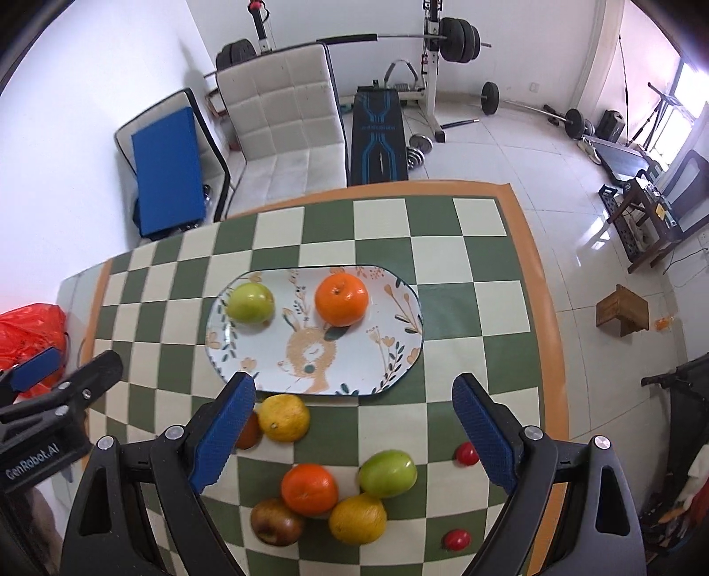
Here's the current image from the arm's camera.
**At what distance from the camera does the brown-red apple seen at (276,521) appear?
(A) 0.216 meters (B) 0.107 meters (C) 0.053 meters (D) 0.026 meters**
(A) 0.216 meters

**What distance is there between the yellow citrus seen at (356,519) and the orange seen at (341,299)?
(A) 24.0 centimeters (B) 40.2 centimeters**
(A) 24.0 centimeters

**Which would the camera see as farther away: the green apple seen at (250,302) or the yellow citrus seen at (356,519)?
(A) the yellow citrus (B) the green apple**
(B) the green apple

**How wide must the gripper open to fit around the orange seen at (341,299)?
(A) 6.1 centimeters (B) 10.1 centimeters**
(A) 6.1 centimeters

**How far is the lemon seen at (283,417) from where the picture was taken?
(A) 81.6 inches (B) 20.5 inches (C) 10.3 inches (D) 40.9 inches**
(C) 10.3 inches

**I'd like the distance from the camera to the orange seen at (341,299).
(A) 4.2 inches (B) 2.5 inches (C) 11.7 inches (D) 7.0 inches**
(C) 11.7 inches

